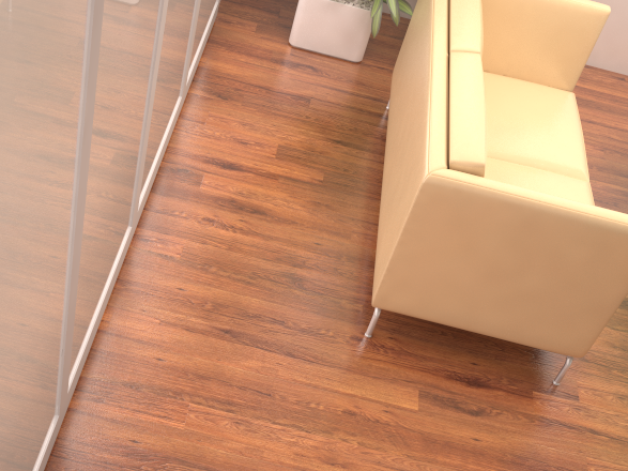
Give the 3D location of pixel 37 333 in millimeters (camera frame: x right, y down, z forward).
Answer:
(-696, 243, 2327)

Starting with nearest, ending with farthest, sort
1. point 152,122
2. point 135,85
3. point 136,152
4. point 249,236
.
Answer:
point 135,85 → point 136,152 → point 152,122 → point 249,236

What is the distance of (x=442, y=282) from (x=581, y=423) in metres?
0.80

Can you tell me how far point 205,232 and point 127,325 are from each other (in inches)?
26.8

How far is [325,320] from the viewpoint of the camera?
12.5 ft

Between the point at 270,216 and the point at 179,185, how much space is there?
17.0 inches

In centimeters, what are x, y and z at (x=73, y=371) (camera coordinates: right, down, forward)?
(-81, 46, 311)

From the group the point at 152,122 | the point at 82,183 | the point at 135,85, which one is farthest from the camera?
the point at 152,122

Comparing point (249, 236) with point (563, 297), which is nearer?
point (563, 297)

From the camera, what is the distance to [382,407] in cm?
353

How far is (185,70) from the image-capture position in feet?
14.7

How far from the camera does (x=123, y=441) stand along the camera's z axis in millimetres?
3105

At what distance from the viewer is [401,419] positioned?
3.51 m

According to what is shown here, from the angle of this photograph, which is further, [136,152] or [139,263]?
[139,263]

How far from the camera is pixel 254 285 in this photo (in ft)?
12.7

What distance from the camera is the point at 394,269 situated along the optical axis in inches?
141

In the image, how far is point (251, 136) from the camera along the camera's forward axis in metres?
4.70

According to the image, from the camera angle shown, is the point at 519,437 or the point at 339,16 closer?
the point at 519,437

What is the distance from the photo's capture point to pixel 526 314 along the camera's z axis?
3642 millimetres

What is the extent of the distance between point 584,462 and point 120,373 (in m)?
1.76

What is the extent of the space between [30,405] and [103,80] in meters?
0.87

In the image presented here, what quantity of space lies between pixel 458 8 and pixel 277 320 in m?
1.60

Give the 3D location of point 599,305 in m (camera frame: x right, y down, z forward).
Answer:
(1.04, 0.26, 3.59)
